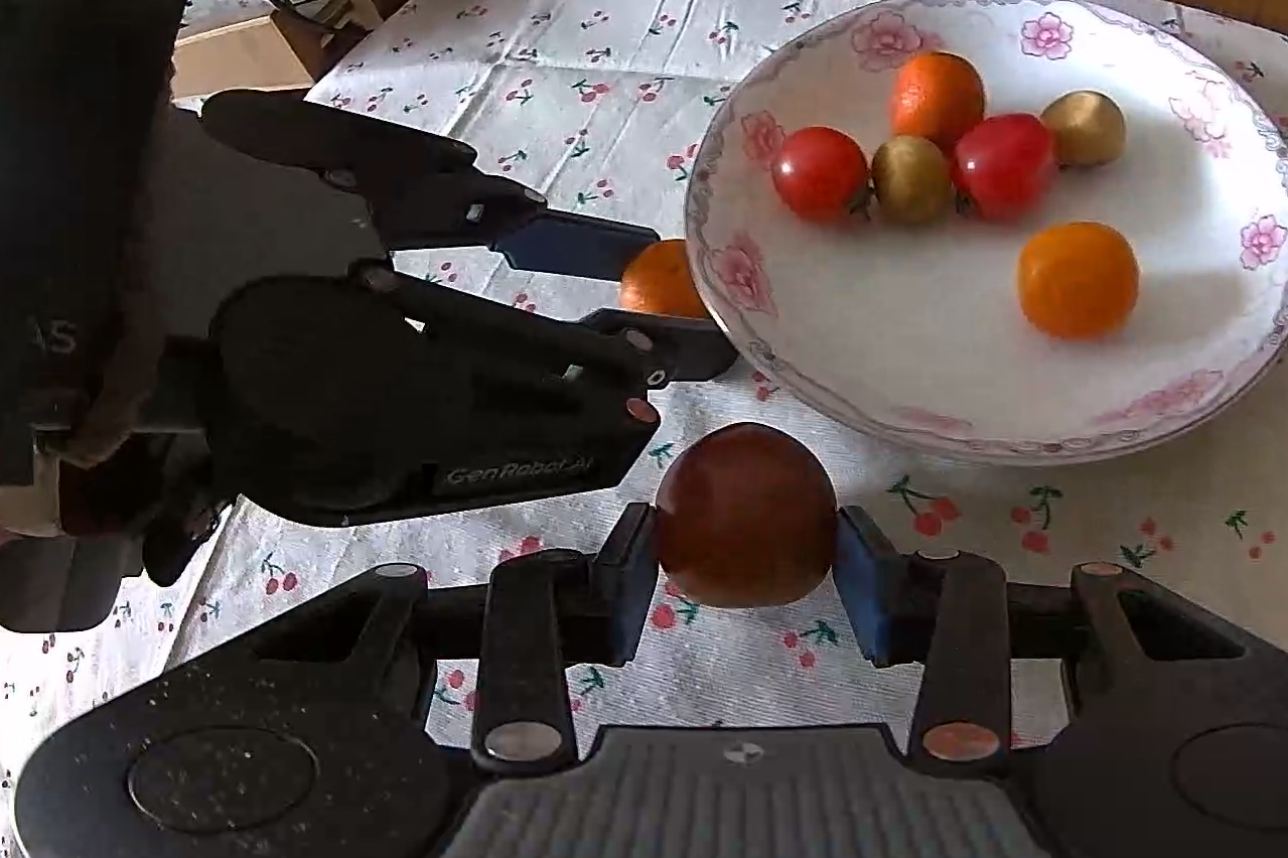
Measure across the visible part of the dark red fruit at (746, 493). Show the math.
Real size ≈ 3.6 cm
Edge pixels: (743, 423), (751, 607)
Apparent size = √((751 - 743)² + (607 - 423)²) = 184 px
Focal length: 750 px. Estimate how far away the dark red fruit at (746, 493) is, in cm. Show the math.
Depth = focal length × real size / apparent size = 750 × 3.6 / 184 = 14.7 cm
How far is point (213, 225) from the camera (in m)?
0.104
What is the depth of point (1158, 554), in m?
0.159
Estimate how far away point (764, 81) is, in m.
0.239
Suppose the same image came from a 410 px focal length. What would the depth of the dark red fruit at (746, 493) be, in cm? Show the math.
Depth = focal length × real size / apparent size = 410 × 3.6 / 184 = 8.0 cm
